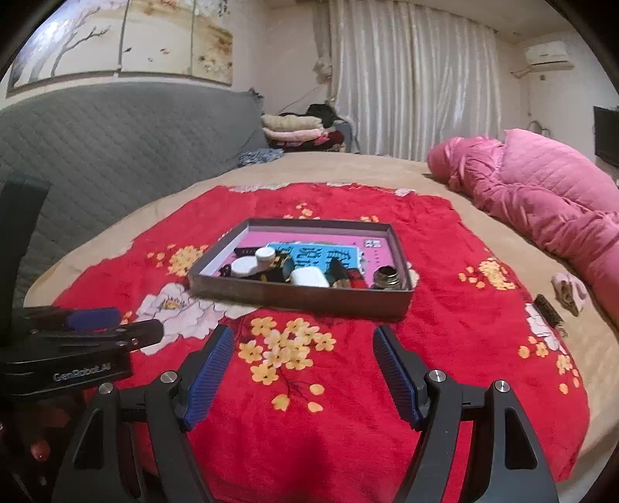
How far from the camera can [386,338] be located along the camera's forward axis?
0.100 metres

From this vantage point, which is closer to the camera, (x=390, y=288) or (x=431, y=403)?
(x=431, y=403)

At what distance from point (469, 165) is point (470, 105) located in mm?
2399

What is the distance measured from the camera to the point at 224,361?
0.101m

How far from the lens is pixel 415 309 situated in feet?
0.934

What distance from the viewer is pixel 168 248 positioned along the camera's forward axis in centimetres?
42.6

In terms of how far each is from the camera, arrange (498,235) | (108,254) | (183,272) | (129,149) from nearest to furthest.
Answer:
(183,272) < (108,254) < (498,235) < (129,149)

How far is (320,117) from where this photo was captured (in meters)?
2.339

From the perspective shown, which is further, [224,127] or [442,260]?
[224,127]

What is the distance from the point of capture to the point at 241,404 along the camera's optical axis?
0.184 meters

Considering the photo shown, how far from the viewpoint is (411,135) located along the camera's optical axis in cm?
230.1

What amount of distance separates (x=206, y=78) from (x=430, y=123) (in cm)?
240.8

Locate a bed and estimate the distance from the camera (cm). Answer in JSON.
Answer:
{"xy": [348, 170], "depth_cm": 111.4}

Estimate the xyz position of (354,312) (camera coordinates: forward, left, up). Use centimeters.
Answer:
(28.5, -6.1, -5.8)

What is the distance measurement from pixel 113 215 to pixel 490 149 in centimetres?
148.5

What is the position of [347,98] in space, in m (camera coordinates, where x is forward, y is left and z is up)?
(2.270, -0.488, 1.958)

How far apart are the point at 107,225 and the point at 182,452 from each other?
0.858 meters

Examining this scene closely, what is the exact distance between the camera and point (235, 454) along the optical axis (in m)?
0.140
